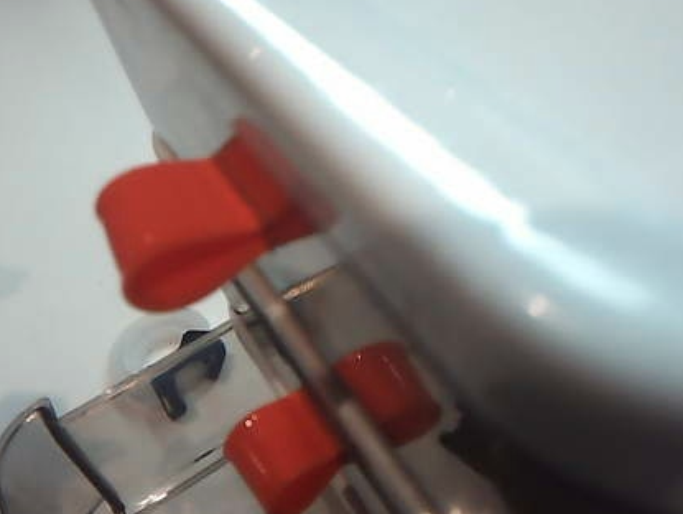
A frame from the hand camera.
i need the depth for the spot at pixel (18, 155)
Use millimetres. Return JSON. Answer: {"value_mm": 504}
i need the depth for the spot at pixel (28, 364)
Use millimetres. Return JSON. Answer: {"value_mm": 372}
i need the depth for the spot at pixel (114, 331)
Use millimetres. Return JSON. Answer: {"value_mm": 376}
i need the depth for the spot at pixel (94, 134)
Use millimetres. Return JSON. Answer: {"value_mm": 505}
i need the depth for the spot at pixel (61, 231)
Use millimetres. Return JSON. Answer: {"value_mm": 440}
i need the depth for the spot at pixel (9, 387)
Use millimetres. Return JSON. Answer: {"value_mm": 364}
